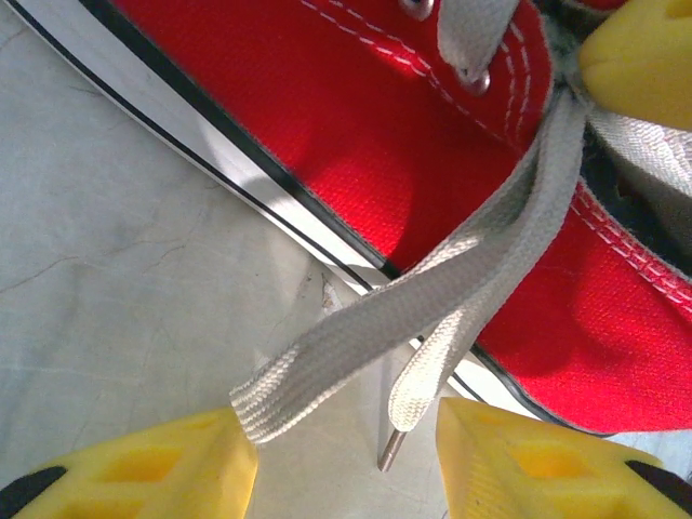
Operator: How far does the surface at (x=648, y=385) lie from the point of view of this shot? Use inches. Just the number.
Robot: 3.5
Operator: If I'm looking through this camera, how far away is the sneaker located at (x=433, y=184)? Use inches. Just the number.
Robot: 3.0
Operator: Please estimate how far the surface at (x=75, y=178) lies from the surface at (x=588, y=395). Use inches. Just the number.
Robot: 4.5
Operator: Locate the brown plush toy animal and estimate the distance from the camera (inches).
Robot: Not in this picture.
